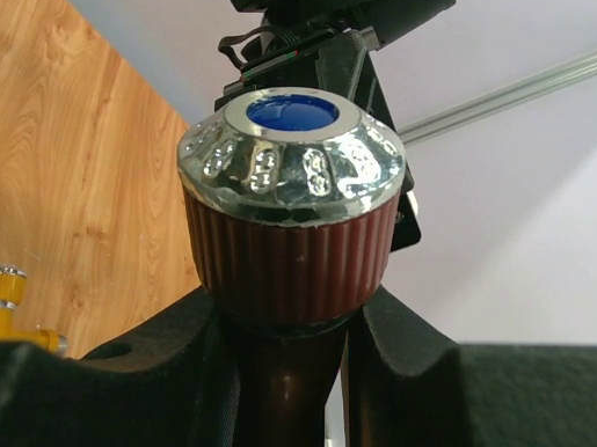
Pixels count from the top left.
open gripper how much for the ribbed knob at pixel <291, 161>? [meters]
0.033
Please report the distance between the lens and the brass-yellow faucet. [meters]
0.411
What's the depth of the ribbed knob at pixel <291, 161> in this frame? [meters]
0.072
